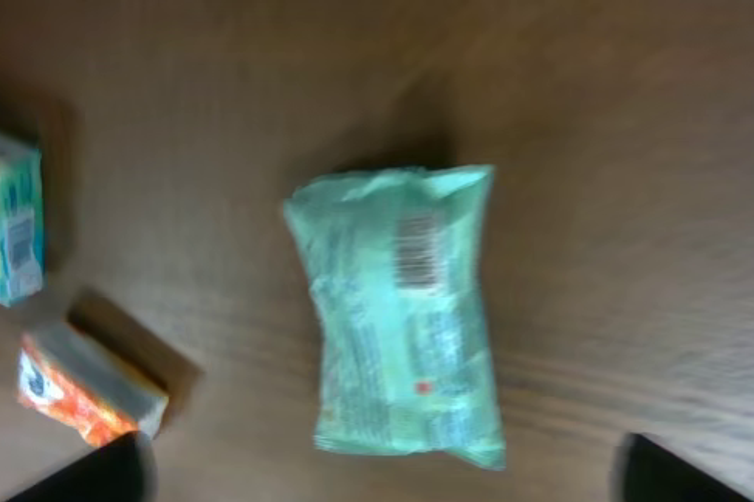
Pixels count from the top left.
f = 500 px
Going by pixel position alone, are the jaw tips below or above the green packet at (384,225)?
below

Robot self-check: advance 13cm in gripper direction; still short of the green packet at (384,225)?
no

